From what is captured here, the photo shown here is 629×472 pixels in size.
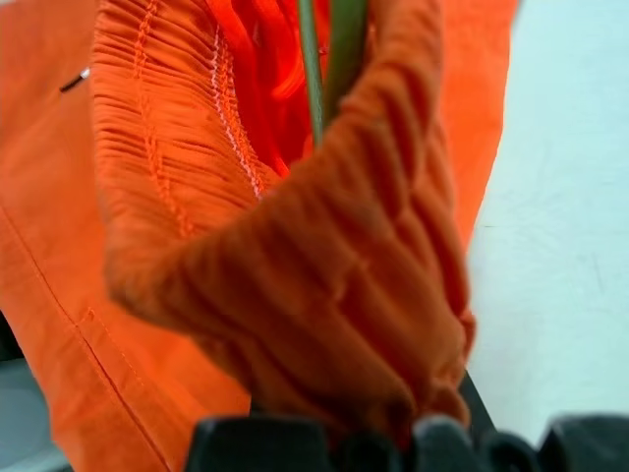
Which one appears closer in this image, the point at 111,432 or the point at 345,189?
the point at 345,189

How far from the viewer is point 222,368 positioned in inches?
3.50

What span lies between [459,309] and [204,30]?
0.139 m

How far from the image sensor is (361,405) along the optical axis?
8.0 cm

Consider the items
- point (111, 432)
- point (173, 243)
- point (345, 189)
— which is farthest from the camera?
point (111, 432)

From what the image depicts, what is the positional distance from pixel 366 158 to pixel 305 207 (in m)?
0.016

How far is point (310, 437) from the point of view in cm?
5.5

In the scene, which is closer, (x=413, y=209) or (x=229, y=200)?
(x=413, y=209)

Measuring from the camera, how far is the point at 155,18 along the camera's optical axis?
0.146 meters

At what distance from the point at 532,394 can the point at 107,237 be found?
18.9 cm

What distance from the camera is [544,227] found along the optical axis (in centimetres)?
18.8

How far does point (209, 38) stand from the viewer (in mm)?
153

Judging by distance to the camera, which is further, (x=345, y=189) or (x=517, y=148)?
(x=517, y=148)

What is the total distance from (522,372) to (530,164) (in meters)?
0.101

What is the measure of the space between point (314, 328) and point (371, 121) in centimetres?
4.4

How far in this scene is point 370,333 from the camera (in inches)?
3.21

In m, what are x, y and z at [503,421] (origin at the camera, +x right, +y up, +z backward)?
(0.089, -0.085, -0.176)

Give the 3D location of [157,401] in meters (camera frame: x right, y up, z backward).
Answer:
(-0.061, -0.067, -0.156)

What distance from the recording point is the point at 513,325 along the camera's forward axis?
0.597 ft

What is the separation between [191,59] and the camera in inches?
5.89

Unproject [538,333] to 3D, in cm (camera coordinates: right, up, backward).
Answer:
(10.8, -4.6, -18.1)

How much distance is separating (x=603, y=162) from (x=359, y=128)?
17.8cm

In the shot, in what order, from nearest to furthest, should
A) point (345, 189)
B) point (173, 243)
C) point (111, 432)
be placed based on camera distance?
point (345, 189)
point (173, 243)
point (111, 432)
